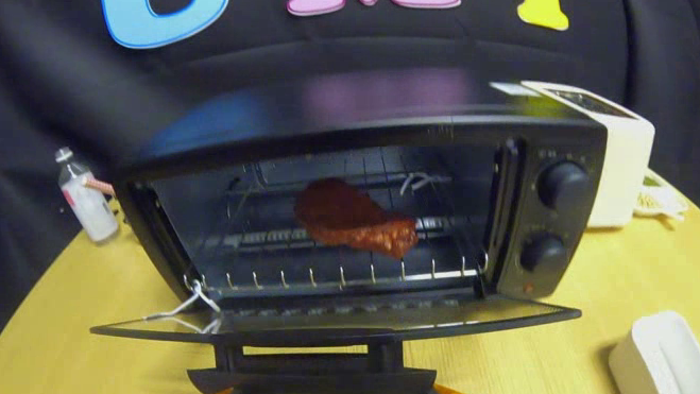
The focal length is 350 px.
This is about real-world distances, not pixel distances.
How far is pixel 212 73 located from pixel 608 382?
0.79 m

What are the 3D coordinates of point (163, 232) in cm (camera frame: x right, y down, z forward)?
(-13.5, 2.5, 22.5)

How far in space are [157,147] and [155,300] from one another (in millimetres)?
214

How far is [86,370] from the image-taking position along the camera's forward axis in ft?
0.79

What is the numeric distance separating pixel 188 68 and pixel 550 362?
771mm

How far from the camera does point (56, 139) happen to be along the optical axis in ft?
1.93

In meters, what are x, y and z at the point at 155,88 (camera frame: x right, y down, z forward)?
(-0.391, -0.278, 0.613)

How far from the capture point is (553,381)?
7.61 inches

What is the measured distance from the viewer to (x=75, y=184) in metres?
0.40

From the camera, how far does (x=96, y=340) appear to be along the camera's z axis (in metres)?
0.28

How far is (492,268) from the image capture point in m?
0.24

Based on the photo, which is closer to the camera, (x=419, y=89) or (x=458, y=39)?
(x=419, y=89)

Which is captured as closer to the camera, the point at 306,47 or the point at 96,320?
the point at 96,320

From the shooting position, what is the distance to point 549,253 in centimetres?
20.8

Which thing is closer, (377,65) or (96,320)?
(96,320)

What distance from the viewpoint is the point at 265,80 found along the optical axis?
64.9 cm

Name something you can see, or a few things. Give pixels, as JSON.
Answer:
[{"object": "wire rack", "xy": [319, 267]}, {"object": "door handle", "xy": [311, 386]}]

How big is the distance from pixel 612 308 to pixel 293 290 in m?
0.30
